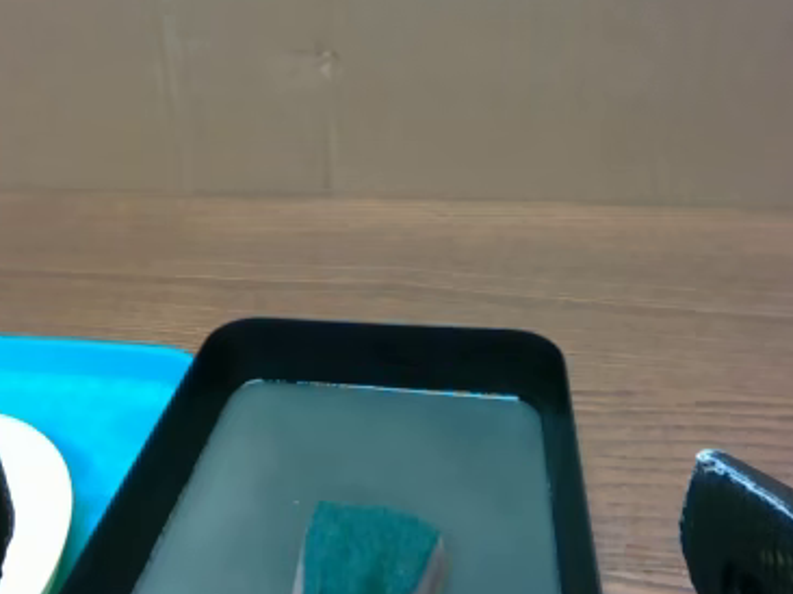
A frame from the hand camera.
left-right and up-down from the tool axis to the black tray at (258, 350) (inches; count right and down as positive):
[-1.9, 6.0]
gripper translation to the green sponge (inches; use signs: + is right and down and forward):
[0.4, 5.9, 4.4]
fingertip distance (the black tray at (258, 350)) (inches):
11.9
